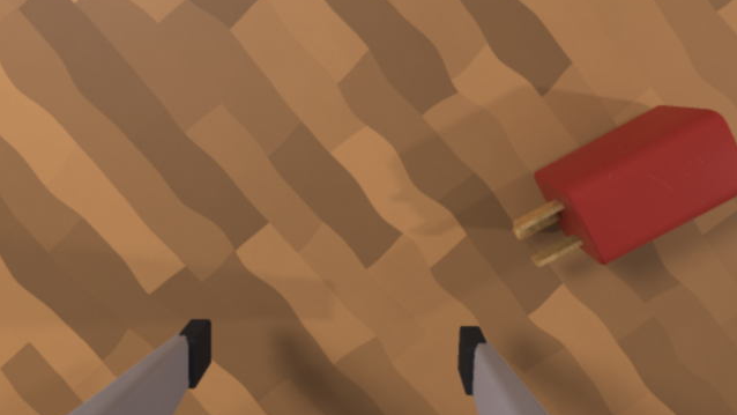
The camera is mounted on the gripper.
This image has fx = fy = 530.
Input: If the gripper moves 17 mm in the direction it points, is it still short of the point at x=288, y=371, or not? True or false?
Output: True.
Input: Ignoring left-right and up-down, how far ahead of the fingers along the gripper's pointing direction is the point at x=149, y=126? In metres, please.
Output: 0.029
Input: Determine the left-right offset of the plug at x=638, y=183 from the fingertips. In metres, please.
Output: 0.085 right
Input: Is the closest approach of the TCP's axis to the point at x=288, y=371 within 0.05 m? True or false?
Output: True.
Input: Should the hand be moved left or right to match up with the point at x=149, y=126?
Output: left
